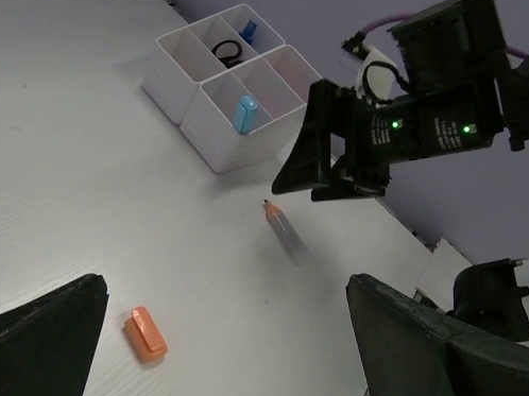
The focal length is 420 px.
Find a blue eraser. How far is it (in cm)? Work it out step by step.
Position in the image: (246, 108)
Opposite edges: (239, 131), (251, 96)
Apparent size = sqrt((251 - 239)**2 + (131 - 96)**2) = 37 px
Physical size ~ 4.3 cm
Depth = focal length * physical size / apparent size = 420 * 4.3 / 37 = 48.8 cm
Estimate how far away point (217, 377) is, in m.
0.37
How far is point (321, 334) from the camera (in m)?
0.46
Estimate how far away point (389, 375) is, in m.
0.11
